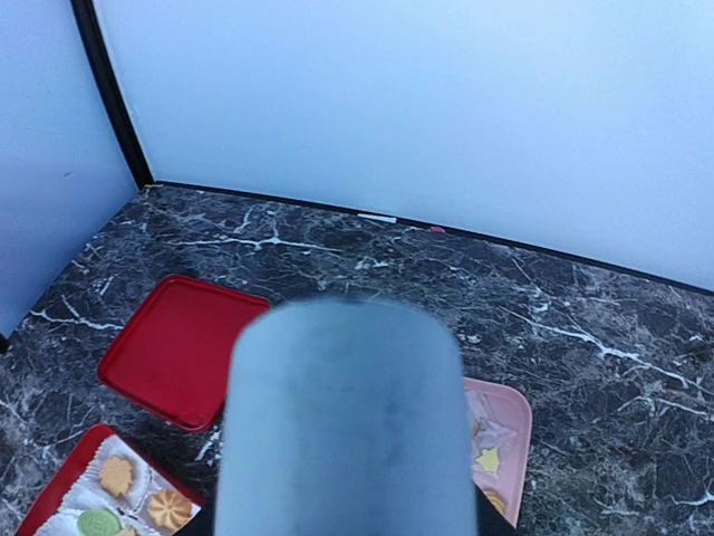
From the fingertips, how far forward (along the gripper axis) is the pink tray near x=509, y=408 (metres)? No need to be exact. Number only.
0.19
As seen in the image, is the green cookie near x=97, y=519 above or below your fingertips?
below
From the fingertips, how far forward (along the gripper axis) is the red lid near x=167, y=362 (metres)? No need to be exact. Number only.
0.26
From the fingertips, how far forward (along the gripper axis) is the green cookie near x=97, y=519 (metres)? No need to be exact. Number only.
0.07
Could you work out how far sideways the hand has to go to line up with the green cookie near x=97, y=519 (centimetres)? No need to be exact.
24 left
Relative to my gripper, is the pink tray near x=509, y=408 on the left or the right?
right
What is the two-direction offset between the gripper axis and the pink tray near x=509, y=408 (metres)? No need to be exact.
0.16 right, 0.19 down
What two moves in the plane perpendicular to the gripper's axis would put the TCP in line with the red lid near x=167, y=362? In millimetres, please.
214 left, 191 down
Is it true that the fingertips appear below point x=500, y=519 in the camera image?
no
